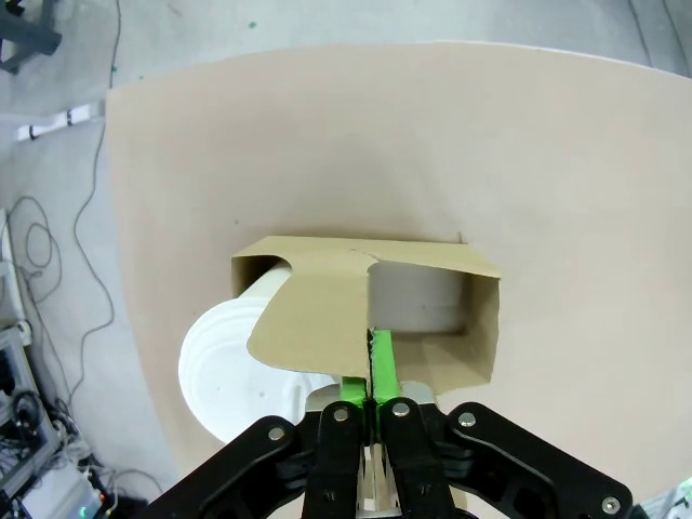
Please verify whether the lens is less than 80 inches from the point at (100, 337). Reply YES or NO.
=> YES.
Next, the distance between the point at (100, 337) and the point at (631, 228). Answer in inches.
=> ~67.3 inches.
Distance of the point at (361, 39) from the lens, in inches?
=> ~42.1 inches.
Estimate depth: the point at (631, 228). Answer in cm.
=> ~32.5 centimeters.
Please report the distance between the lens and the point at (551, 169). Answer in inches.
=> ~12.6 inches.
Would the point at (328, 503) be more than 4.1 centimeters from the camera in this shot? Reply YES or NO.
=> YES.
